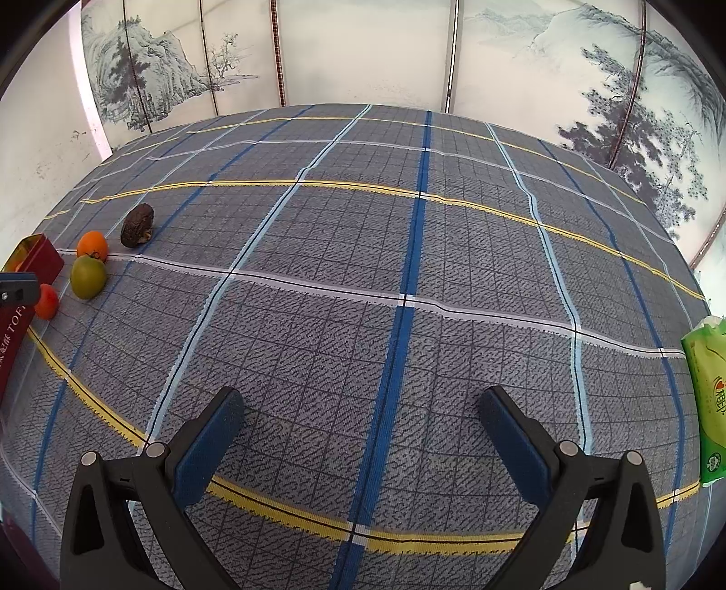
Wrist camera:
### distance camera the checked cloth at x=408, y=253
16.4cm

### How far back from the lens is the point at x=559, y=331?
13.0cm

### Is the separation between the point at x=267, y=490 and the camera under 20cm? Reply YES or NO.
YES

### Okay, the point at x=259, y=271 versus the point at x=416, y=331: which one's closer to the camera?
the point at x=416, y=331

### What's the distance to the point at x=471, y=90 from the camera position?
53.2cm

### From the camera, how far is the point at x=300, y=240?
17.3cm

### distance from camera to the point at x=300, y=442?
10.2cm

